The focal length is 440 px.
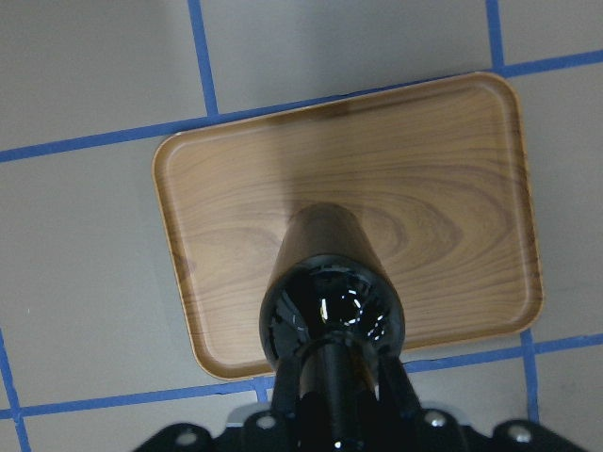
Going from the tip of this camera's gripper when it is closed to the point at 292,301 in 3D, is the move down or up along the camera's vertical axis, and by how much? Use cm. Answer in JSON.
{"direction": "up", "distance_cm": 2.3}

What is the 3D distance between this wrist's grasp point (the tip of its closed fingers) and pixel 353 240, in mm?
102

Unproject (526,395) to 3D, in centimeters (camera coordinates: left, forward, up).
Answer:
(-20.0, 39.4, -15.5)

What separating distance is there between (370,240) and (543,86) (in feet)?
0.63

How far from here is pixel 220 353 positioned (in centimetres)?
39.9

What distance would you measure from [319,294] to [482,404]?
11.22 inches

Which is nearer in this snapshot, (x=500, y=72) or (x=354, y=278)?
(x=354, y=278)

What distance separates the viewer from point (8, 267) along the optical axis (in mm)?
400

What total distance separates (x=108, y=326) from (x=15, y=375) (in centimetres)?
10.7

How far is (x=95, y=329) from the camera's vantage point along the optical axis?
40.4 centimetres

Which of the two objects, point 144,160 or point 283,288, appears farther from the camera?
point 144,160

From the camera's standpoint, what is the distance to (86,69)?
0.38 meters

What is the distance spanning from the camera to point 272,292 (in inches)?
8.24

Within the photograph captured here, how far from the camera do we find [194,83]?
0.37 m

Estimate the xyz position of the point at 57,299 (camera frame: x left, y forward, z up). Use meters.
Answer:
(0.230, 0.402, -0.069)

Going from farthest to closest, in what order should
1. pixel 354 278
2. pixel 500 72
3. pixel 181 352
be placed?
1. pixel 181 352
2. pixel 500 72
3. pixel 354 278

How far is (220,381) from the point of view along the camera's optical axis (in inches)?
15.96

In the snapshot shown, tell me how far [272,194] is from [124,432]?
0.27m

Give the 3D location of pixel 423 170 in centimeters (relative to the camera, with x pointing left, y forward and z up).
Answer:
(-10.0, 37.1, 4.6)

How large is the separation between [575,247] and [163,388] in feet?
1.28

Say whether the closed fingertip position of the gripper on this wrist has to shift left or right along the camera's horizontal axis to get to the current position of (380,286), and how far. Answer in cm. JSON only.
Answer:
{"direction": "right", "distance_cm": 2.3}

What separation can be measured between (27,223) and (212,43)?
232 millimetres

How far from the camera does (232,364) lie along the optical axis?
15.77 inches

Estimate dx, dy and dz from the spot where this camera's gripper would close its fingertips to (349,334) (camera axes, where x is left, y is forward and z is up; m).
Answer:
(-0.007, 0.025, 0.012)

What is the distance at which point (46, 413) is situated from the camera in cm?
41.7

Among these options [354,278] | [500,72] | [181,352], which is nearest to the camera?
[354,278]

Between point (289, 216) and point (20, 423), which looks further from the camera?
point (20, 423)
